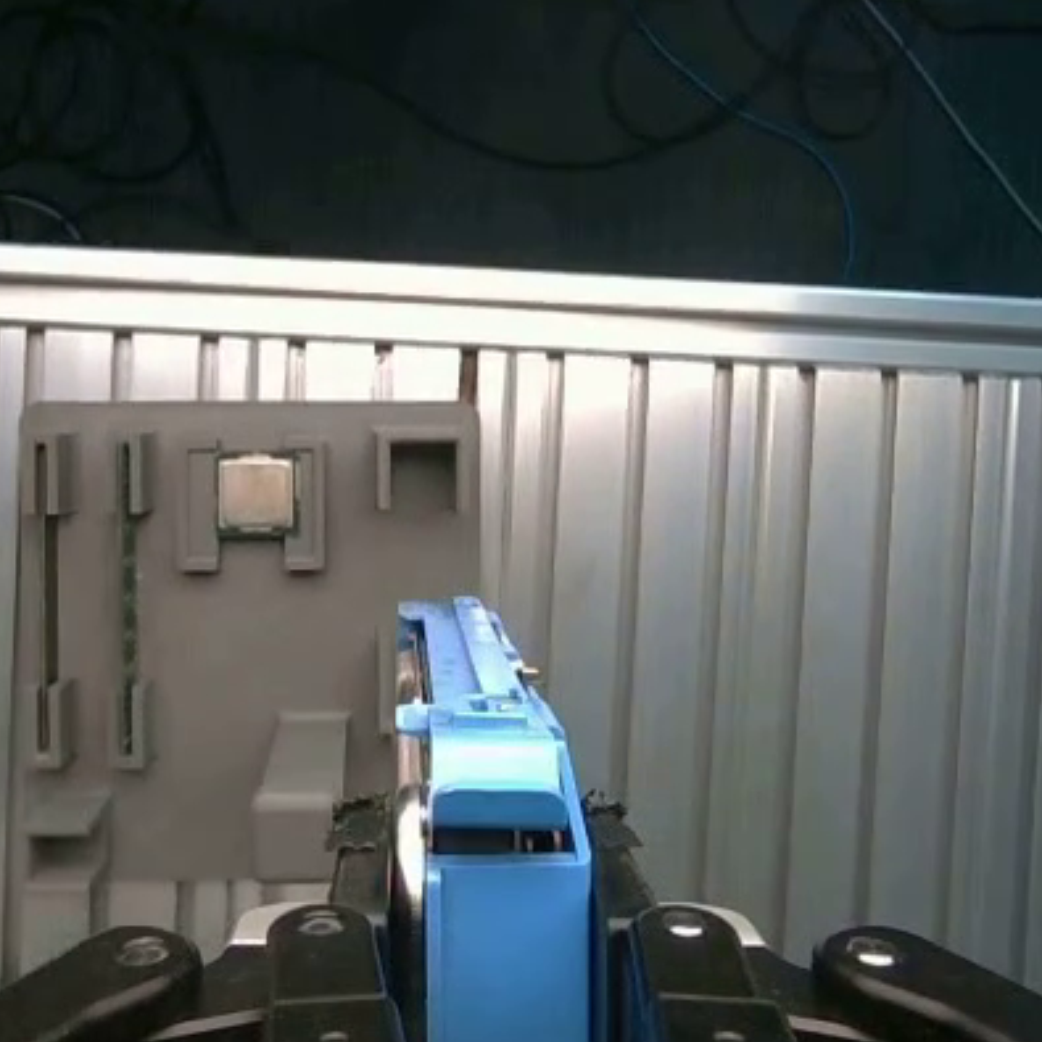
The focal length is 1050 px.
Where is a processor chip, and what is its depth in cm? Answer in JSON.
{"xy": [254, 494], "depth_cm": 46.0}
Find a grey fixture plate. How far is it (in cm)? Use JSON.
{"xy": [167, 692], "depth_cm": 47.2}
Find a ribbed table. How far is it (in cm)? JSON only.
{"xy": [892, 613], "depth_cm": 49.1}
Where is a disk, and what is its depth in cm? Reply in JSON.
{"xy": [497, 940], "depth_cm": 12.5}
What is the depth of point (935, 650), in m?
0.49
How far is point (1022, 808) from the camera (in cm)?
49.4
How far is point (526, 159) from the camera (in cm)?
130.3
